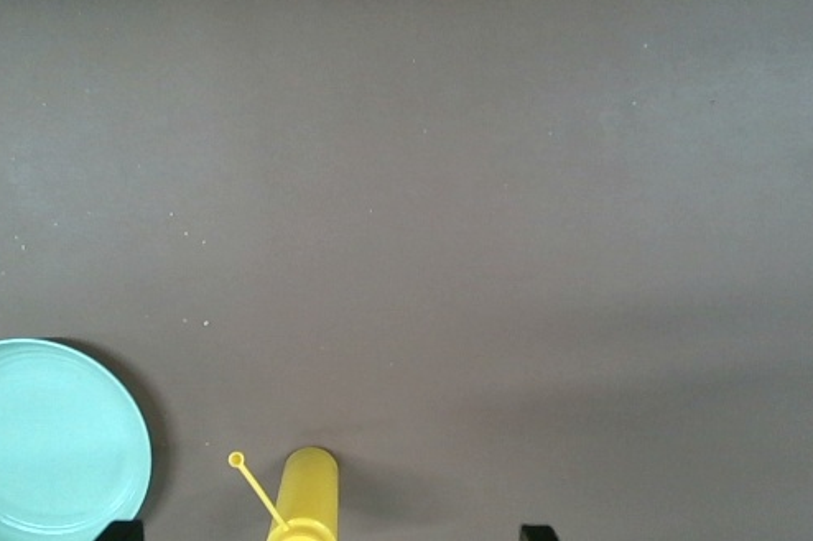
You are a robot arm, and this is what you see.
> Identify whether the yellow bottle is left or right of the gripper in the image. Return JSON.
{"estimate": "left"}
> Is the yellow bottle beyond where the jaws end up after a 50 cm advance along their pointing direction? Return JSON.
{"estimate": false}
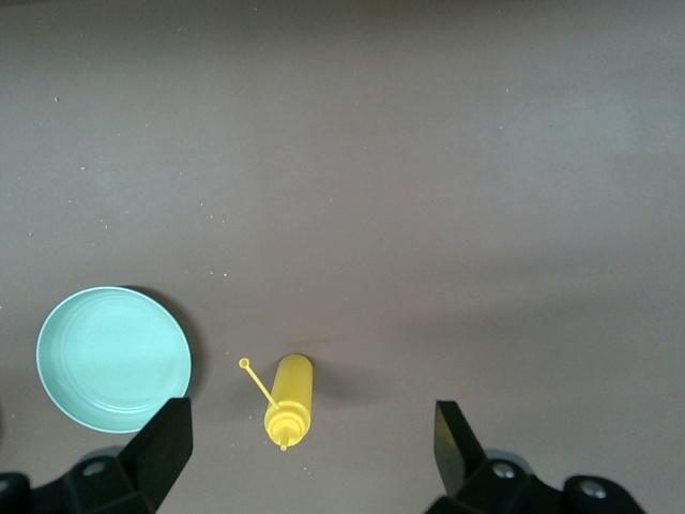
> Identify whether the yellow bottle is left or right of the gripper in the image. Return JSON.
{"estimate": "left"}
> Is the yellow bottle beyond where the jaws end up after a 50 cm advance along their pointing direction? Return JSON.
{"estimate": false}
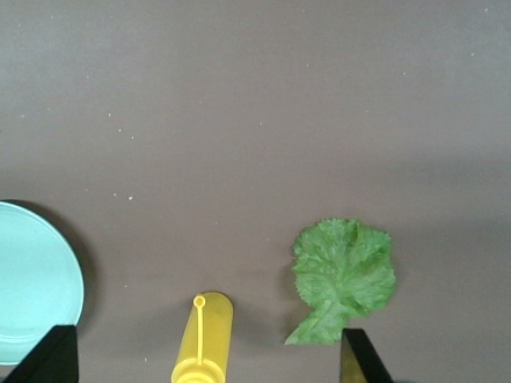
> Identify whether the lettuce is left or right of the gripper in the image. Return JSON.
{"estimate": "right"}
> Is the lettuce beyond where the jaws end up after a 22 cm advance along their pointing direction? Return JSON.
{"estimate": true}
